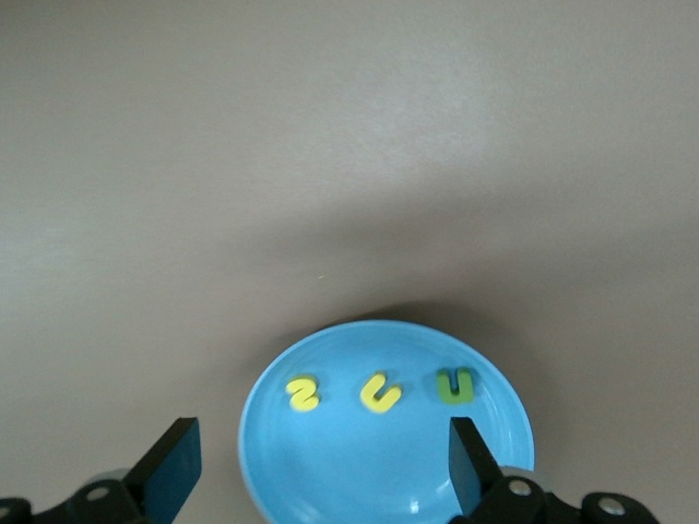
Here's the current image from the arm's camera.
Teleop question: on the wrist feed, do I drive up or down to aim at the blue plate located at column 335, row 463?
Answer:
down
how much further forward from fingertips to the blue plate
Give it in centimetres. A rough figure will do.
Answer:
14 cm
